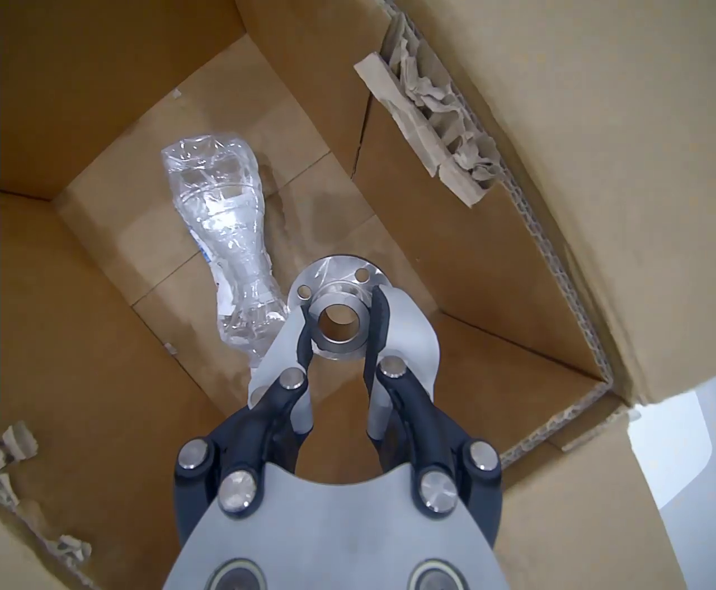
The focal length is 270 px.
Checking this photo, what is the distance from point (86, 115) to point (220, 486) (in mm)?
251

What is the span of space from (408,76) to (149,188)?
0.228 metres

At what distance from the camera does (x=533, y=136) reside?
69 millimetres

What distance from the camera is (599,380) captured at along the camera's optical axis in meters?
0.101

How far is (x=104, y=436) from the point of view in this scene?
15.2 centimetres

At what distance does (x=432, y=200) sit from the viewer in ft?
0.421

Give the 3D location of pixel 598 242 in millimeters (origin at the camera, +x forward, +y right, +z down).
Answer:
(74, 70, -16)

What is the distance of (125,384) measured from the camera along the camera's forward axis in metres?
0.184

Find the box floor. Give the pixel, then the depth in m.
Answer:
[184, 262], 0.224 m

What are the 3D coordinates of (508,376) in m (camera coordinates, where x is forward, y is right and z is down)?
(0.143, 0.081, 0.042)

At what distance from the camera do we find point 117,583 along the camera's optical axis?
0.369 ft

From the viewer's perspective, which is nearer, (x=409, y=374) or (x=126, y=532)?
(x=409, y=374)

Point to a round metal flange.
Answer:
(337, 280)

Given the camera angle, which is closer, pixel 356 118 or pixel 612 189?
pixel 612 189

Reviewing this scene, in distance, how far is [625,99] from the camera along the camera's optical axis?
0.063 m

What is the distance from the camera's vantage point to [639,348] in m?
0.081

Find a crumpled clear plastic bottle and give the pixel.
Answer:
(229, 239)

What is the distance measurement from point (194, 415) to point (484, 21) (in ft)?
0.921

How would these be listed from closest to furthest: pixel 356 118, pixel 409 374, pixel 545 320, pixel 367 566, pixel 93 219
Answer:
pixel 367 566 < pixel 409 374 < pixel 545 320 < pixel 356 118 < pixel 93 219

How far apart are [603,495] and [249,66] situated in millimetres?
326
